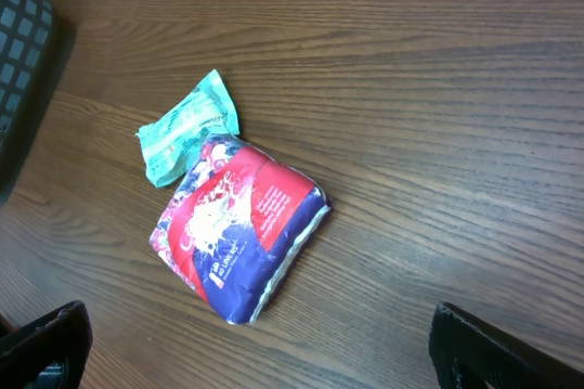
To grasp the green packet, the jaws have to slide left.
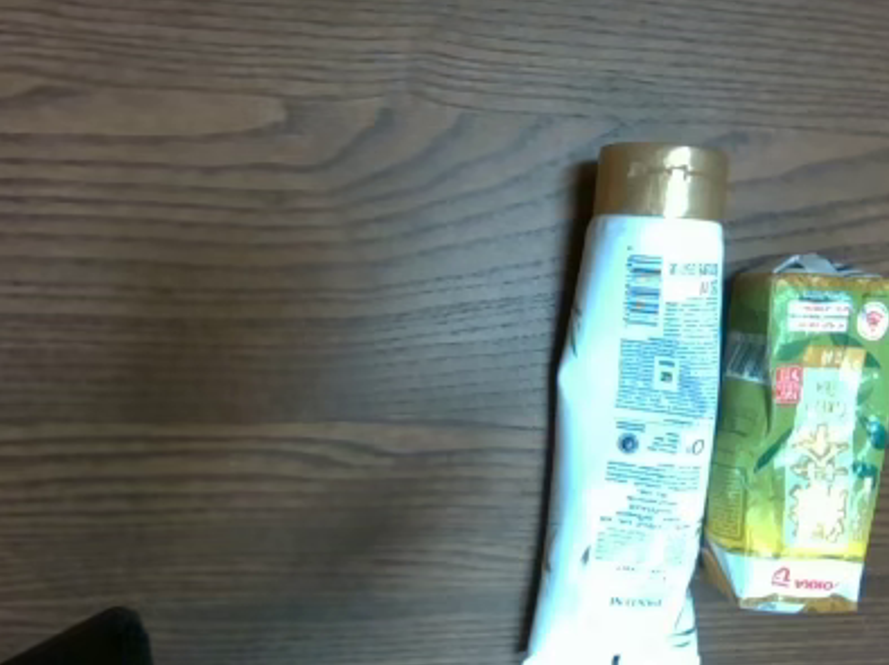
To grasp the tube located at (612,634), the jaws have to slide right.
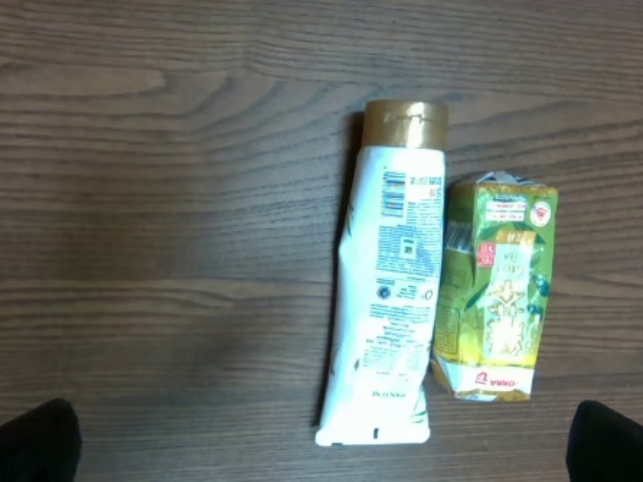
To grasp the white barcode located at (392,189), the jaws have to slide right.
